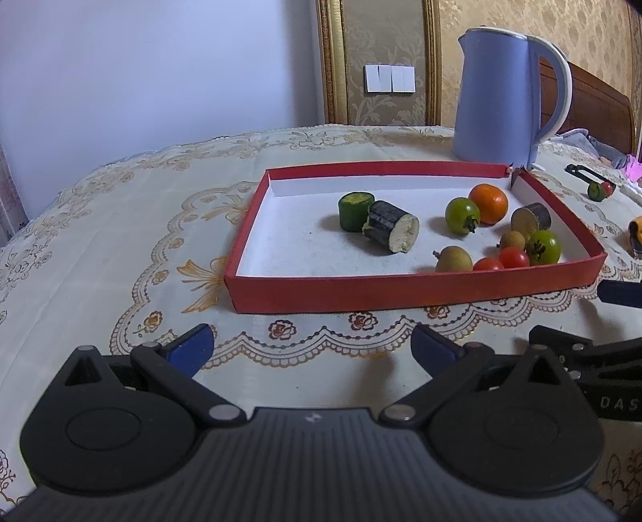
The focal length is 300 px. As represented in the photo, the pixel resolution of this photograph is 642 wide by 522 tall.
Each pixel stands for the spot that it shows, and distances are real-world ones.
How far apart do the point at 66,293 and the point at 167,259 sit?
12.5cm

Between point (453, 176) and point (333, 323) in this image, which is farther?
point (453, 176)

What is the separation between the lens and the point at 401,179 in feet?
1.08

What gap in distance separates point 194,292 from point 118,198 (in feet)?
1.05

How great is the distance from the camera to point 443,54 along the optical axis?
800 millimetres

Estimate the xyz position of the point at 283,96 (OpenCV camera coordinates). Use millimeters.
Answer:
(-95, -503, 862)

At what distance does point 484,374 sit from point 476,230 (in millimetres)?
222

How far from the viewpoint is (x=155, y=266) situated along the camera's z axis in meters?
0.25

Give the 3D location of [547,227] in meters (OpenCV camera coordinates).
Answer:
(0.230, -0.026, 0.226)

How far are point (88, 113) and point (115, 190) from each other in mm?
589

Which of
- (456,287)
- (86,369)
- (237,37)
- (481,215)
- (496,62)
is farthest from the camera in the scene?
(237,37)

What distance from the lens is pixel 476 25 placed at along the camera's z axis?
2.483 ft

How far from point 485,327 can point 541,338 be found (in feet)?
0.14

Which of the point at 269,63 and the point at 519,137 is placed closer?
the point at 519,137

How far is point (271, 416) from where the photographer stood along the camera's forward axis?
60mm

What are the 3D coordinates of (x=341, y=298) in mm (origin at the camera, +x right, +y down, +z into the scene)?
(18, 28, 187)

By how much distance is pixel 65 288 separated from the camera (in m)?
0.23

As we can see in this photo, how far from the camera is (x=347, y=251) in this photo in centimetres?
25.0

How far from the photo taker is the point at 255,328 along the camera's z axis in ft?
0.63

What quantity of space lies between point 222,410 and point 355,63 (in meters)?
0.94

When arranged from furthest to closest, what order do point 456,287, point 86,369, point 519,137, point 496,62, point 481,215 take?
point 519,137 → point 496,62 → point 481,215 → point 456,287 → point 86,369

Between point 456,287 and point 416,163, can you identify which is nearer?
point 456,287

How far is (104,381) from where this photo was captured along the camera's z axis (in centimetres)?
6.3
